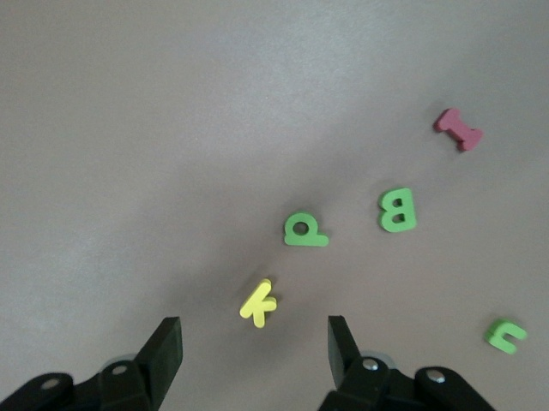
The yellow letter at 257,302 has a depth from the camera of 24.8 cm.
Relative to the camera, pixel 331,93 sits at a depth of 23.0 cm.
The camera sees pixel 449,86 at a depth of 23.2 cm.
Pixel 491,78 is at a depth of 23.1 cm.
